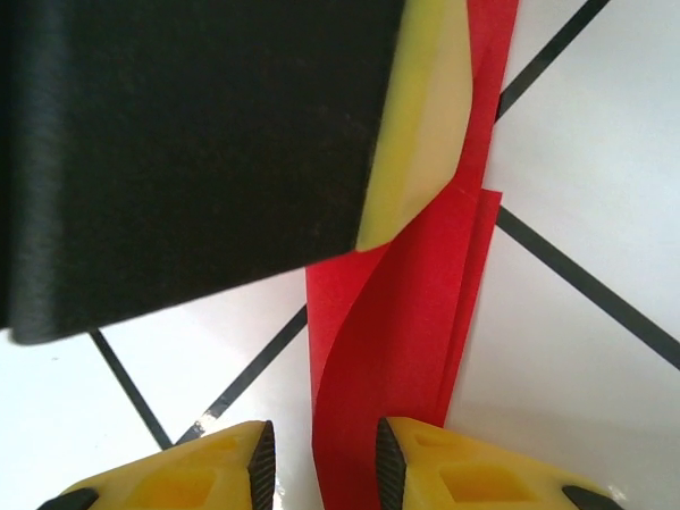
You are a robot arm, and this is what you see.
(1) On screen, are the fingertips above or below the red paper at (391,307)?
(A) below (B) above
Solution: A
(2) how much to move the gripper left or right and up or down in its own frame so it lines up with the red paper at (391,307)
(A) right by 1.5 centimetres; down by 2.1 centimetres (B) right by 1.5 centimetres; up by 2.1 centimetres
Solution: B
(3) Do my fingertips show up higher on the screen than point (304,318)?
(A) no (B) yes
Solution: A
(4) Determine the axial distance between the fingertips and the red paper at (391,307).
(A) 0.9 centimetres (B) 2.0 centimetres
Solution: B
